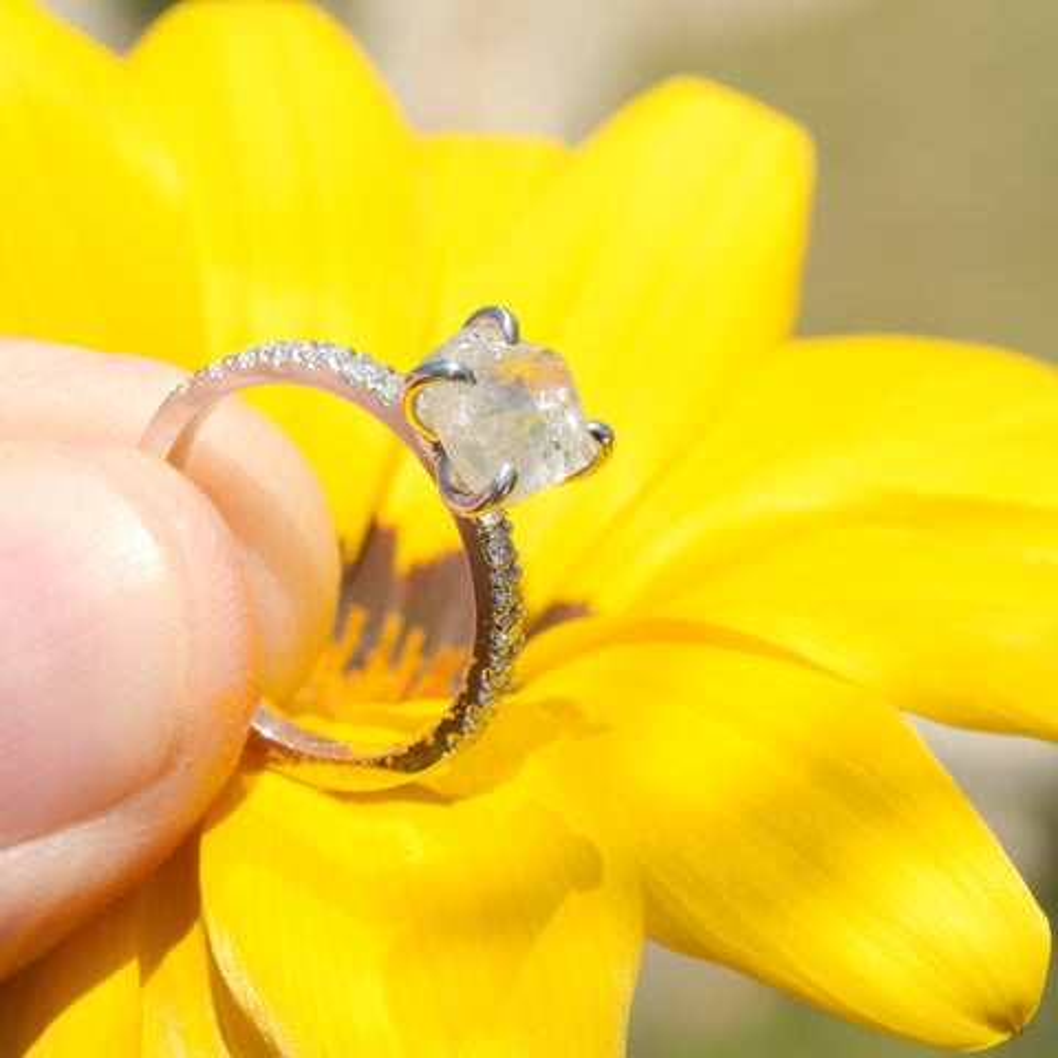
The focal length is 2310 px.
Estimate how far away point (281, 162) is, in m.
0.145
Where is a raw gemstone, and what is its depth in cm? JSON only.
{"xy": [508, 413], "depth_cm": 11.0}
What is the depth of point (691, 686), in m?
0.118
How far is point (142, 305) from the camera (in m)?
0.136
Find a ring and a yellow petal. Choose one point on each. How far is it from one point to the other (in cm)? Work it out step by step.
Ring: pixel (472, 466), depth ≈ 11.1 cm
Yellow petal: pixel (796, 834), depth ≈ 11.1 cm
Difference across the image ≈ 2.4 cm
Depth difference = 11.1 - 11.1 = 0.0 cm
Total distance = sqrt(difference across the image^2 + depth difference^2) = sqrt(2.4^2 + 0.0^2) = 2.4 cm
